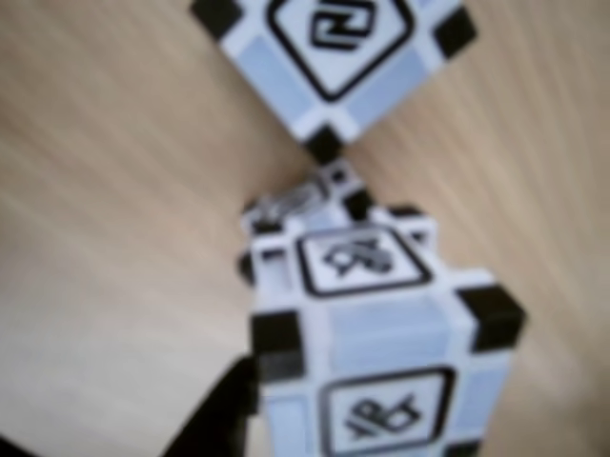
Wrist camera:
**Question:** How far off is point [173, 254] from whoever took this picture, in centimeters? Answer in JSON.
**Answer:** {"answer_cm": 18.3}

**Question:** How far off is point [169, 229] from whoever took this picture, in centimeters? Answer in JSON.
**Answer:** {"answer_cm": 17.7}

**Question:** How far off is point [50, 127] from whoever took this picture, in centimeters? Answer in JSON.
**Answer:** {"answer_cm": 15.4}

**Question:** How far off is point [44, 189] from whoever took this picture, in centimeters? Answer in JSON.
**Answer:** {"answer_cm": 16.5}

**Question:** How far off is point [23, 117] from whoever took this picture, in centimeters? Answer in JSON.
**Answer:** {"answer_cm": 14.9}

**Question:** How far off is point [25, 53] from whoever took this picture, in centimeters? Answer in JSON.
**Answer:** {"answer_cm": 13.7}

